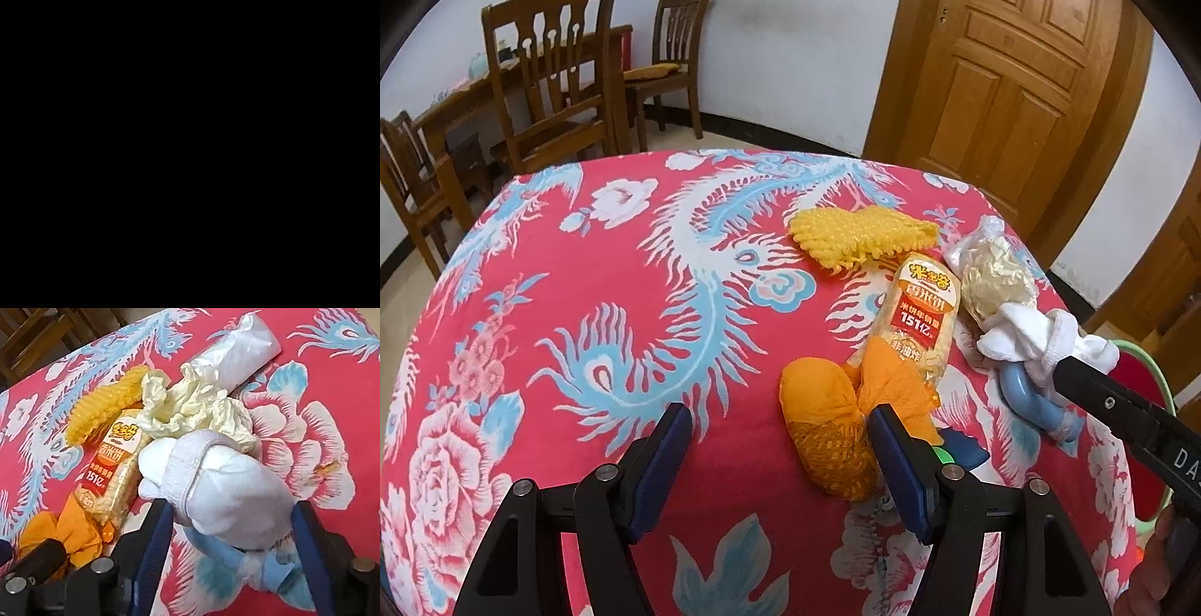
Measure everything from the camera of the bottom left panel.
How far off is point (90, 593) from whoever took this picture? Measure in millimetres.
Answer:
Around 72 mm.
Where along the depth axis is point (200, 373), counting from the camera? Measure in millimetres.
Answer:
Around 187 mm.
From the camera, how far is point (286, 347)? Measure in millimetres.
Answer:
Around 212 mm.
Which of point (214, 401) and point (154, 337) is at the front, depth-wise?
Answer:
Point (214, 401).
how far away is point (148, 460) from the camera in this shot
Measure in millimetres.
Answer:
Around 148 mm.
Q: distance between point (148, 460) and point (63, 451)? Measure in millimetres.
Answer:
Around 149 mm.
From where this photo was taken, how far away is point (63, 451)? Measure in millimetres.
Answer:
Around 262 mm.
